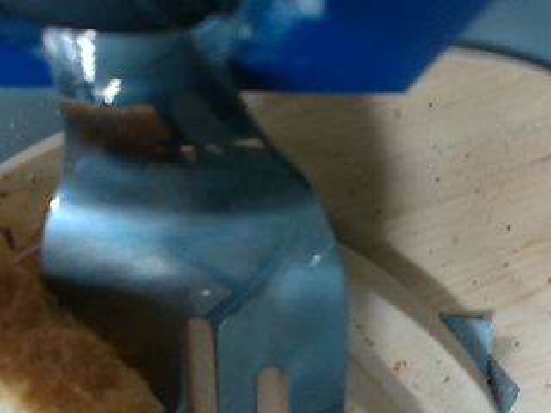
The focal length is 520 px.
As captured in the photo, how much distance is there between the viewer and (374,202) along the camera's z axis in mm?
111

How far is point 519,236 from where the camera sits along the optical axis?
0.113 m

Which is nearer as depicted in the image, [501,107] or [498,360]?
[501,107]

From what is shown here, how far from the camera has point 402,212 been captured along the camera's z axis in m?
0.112

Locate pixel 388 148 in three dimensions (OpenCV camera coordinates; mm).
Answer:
(21, -11, 107)

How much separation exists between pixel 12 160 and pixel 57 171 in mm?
10

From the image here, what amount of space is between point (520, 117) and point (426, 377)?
55mm

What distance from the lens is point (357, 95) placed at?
102mm

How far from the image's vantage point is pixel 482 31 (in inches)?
4.36

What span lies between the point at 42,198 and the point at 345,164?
0.065 meters

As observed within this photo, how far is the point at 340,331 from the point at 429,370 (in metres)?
0.031

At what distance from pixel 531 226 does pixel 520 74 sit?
32mm

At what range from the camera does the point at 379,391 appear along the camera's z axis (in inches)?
4.22

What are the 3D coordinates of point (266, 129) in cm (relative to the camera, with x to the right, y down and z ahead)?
(-0.4, -1.5, 10.5)

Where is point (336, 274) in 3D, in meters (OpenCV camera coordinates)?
(0.009, 0.012, 0.087)

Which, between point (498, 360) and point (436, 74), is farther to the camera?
point (498, 360)

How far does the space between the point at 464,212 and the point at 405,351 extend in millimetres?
31

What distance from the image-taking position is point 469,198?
110mm

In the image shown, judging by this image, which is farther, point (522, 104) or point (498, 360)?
point (498, 360)

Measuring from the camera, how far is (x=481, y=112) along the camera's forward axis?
104 mm

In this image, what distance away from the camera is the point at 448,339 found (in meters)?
0.110
